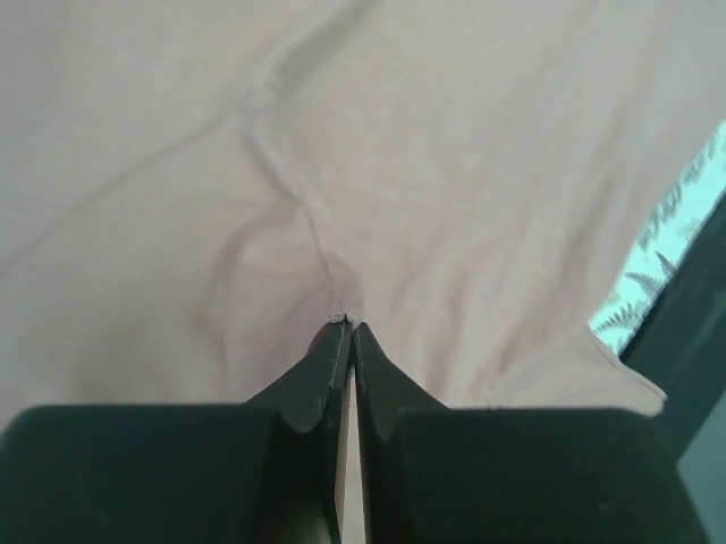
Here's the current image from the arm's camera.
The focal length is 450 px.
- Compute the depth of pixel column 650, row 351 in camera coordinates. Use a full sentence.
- The depth of pixel column 650, row 351 is 312 mm.
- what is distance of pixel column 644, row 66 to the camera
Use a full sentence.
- Relative to the camera, pixel column 644, row 66 sits at a depth of 244 mm.
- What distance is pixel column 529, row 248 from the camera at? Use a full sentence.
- Relative to the camera, pixel column 529, row 248 sits at a depth of 250 mm.
